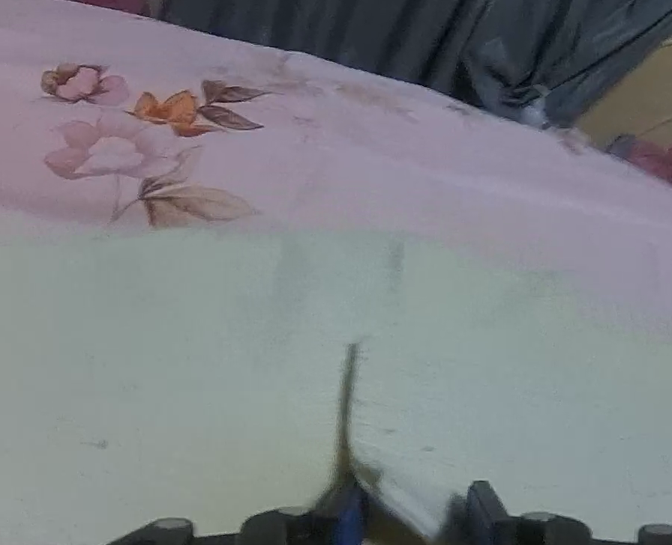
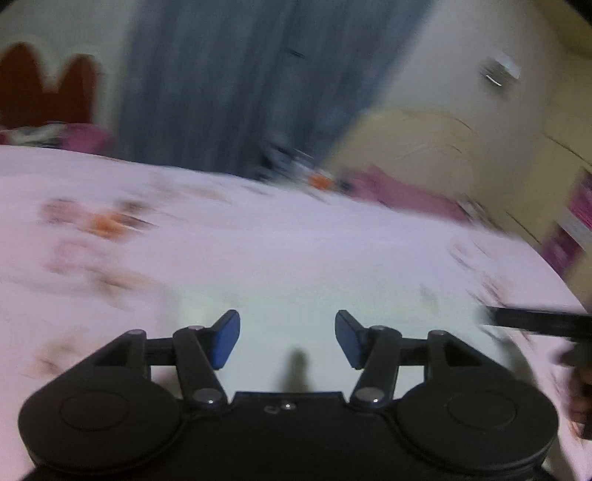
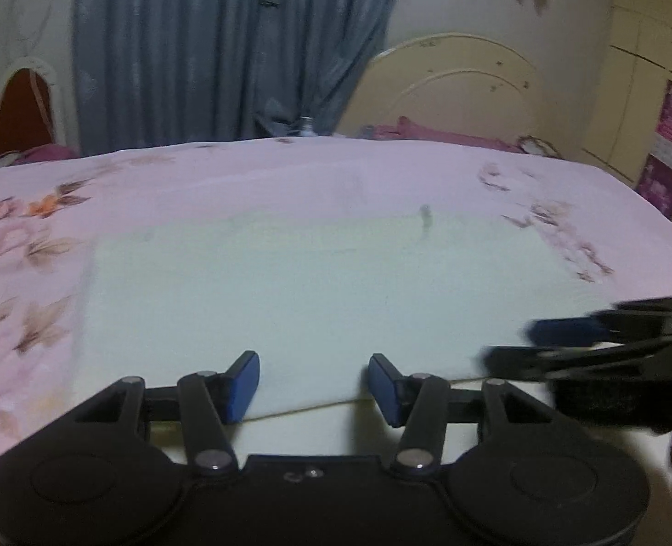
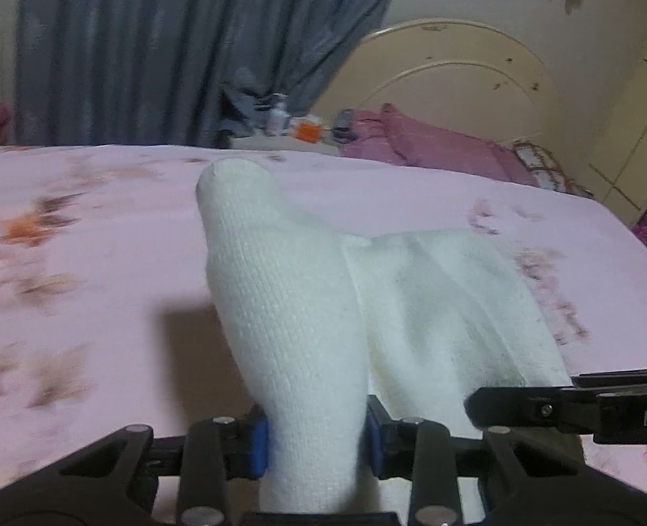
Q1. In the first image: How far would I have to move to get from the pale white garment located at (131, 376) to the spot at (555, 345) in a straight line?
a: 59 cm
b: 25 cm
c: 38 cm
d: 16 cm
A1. d

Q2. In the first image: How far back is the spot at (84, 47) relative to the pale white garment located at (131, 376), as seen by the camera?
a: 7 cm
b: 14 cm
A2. b

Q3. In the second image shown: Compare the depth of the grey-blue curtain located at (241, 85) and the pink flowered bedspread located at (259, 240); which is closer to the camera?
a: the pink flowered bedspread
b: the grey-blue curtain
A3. a

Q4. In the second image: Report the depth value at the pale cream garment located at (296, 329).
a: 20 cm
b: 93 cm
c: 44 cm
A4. a

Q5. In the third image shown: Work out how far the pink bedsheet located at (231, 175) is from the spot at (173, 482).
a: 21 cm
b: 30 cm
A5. b

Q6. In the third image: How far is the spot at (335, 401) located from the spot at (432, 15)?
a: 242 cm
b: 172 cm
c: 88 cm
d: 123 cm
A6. b

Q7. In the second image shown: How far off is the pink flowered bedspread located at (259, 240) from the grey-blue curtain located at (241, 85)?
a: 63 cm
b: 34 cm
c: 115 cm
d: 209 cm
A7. c

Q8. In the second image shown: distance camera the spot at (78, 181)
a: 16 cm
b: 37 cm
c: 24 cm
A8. c

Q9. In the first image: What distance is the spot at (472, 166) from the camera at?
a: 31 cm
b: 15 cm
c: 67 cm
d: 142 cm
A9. a

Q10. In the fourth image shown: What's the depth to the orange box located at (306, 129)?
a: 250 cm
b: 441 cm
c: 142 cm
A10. c

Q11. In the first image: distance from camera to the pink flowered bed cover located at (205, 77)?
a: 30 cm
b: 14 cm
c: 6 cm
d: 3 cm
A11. a

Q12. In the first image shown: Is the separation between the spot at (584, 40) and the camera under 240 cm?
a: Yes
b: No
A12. a

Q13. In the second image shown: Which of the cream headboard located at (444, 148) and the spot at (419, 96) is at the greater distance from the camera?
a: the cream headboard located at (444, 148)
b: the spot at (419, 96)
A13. a

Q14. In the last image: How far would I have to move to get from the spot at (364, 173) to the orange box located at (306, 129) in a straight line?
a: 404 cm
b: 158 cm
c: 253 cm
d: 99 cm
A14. d

